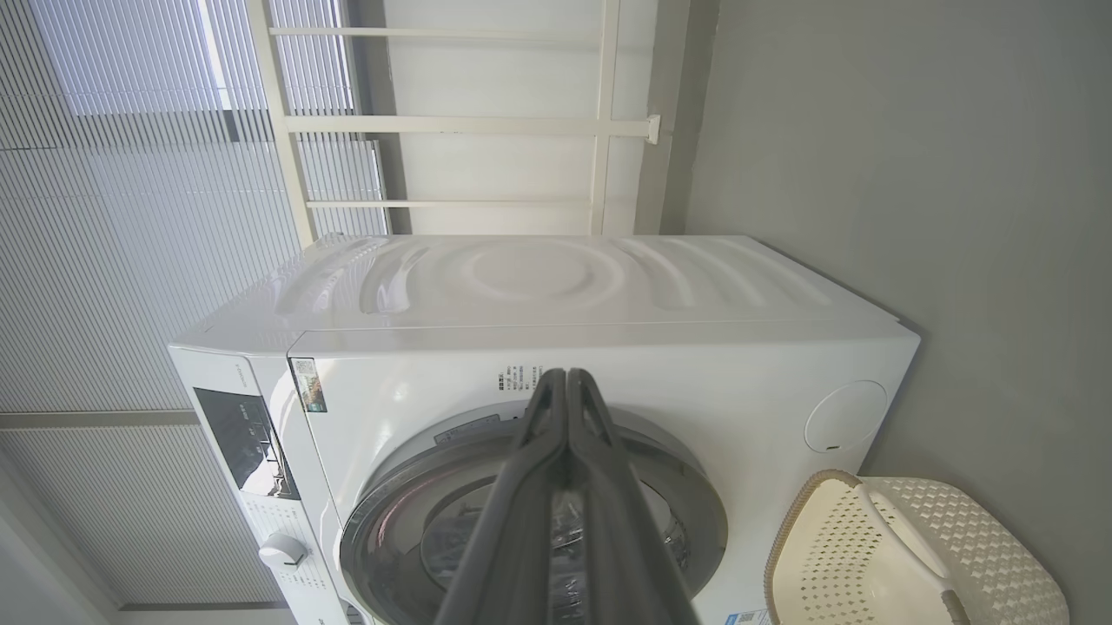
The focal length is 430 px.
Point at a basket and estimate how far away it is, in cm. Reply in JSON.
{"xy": [858, 574], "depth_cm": 52.5}
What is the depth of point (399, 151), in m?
1.085
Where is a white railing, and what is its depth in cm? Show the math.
Position in the image: (287, 124)
Endpoints: (271, 123), (611, 109)
Span in the image = √((611 - 271)² + (123 - 109)²) = 340 px
Actual span ≈ 80.6 cm
Distance from the camera = focal length · actual span / span in the image = 430 · 80.6 / 340 = 101.9 cm
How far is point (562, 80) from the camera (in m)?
1.053
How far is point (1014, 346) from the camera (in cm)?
37.1
